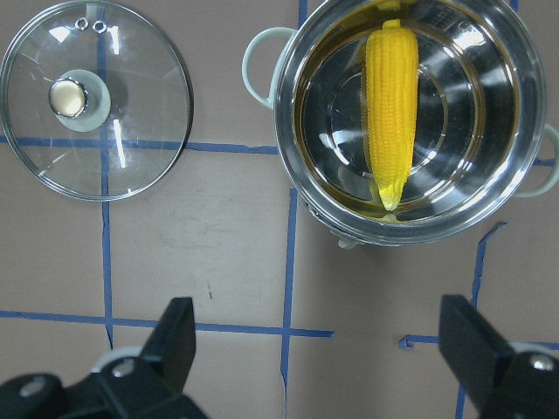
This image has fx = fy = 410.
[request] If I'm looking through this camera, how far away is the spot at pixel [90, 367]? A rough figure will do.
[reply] 56 cm or so.
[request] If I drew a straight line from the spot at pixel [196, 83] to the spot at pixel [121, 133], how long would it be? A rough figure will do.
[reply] I get 11 cm.
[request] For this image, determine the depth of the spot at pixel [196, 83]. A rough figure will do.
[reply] Looks like 49 cm.
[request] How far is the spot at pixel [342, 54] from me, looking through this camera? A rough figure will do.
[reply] That's 43 cm.
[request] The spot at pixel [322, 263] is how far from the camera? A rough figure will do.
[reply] Somewhere near 52 cm.
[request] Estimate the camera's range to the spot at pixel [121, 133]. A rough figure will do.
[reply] 50 cm.
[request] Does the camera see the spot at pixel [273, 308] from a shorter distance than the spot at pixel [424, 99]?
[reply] No
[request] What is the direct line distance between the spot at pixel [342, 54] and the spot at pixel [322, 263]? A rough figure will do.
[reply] 25 cm
